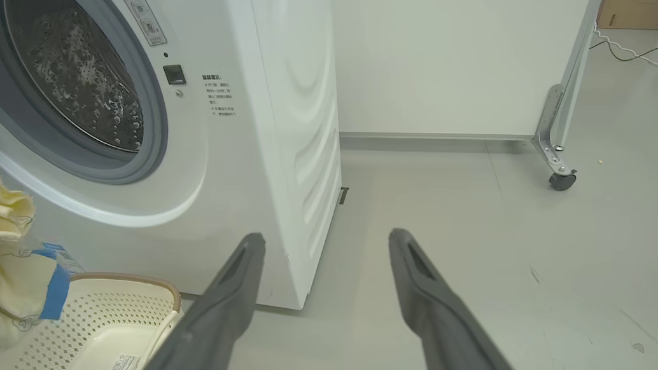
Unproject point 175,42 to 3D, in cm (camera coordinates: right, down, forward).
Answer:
(-16.5, -15.5, 34.3)

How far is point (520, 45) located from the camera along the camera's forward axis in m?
0.835

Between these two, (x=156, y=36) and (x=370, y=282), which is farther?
(x=370, y=282)

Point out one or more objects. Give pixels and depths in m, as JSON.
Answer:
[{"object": "caster", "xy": [560, 181], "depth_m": 0.846}]

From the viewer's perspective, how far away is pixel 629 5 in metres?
1.813

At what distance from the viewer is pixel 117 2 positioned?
1.108ft

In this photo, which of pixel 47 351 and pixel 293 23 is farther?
pixel 47 351

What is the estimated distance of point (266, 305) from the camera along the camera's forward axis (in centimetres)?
62.0

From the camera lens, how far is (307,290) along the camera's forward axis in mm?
615

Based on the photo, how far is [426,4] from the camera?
2.667 feet

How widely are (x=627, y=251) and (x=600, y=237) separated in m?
0.057

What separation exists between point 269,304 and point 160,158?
34.2cm

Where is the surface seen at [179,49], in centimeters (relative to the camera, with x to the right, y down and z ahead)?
(-16.3, -14.9, 34.9)

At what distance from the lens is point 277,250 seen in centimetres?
50.1

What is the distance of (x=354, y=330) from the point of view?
1.922 feet

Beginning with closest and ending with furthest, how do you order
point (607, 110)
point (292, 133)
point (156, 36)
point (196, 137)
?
point (156, 36) < point (196, 137) < point (292, 133) < point (607, 110)

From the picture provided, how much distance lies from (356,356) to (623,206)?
0.797 meters

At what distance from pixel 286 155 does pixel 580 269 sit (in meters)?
0.674
